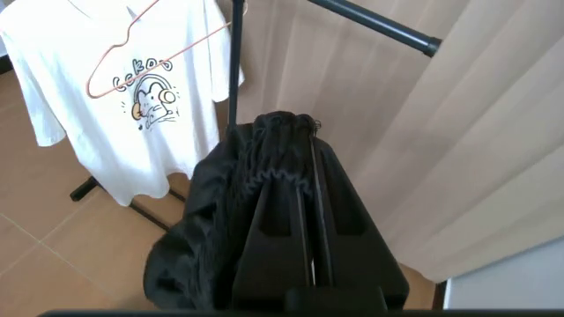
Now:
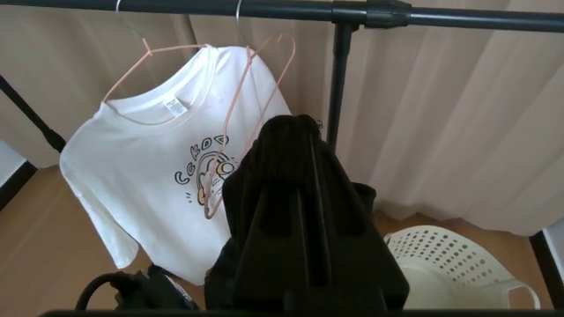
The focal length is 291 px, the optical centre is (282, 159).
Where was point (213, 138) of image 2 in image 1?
[158, 61]
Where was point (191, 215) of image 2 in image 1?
[123, 124]
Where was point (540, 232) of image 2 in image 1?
[445, 281]
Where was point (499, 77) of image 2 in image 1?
[433, 111]
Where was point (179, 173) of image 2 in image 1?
[117, 78]
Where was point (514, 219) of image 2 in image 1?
[428, 261]
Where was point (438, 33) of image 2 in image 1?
[390, 49]
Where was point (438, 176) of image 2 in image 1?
[371, 192]
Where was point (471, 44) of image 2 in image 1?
[415, 70]
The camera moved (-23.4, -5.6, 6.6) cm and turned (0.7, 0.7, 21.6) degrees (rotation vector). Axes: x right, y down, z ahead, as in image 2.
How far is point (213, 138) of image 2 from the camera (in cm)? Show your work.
In image 1: (158, 61)
Lens distortion: small
Corrected for the turn = (158, 61) rotated by (-0.7, -0.7, -21.6) degrees = (127, 118)
Disparity in x = 127 - 213 = -86 px
Pixels from centre = 127 - 282 = -155 px
Depth = (focal length * move right - pixels from centre * move ahead) / disparity = (291 * (-23.4) - (-155) * 6.6) / (-86) = (-6809.4 - (-1023)) / (-86) = -5786.4 / (-86) = 67.3 cm
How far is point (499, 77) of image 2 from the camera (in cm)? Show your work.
In image 1: (433, 111)
Lens distortion: small
Corrected for the turn = (433, 111) rotated by (-0.7, -0.7, -21.6) degrees = (401, 64)
Disparity in x = 401 - 499 = -98 px
Pixels from centre = 401 - 282 = 119 px
Depth = (focal length * move right - pixels from centre * move ahead) / disparity = (291 * (-23.4) - 119 * 6.6) / (-98) = (-6809.4 - 785.4) / (-98) = -7594.8 / (-98) = 77.5 cm
